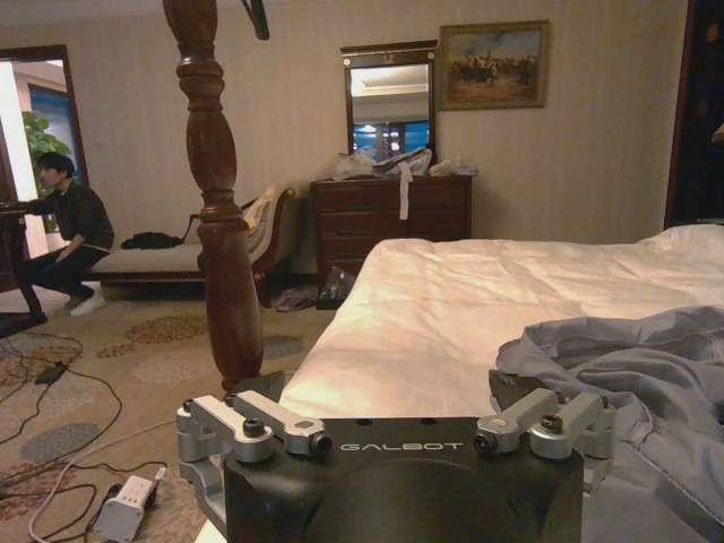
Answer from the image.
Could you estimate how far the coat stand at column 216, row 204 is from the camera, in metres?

0.775m

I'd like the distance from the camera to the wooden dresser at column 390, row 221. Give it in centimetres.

332.4cm

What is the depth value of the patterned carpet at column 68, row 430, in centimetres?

170.9cm

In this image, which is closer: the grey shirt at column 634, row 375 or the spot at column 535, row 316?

the grey shirt at column 634, row 375

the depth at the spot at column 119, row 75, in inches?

150.4in

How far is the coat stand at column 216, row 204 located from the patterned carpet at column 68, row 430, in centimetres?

147.8cm

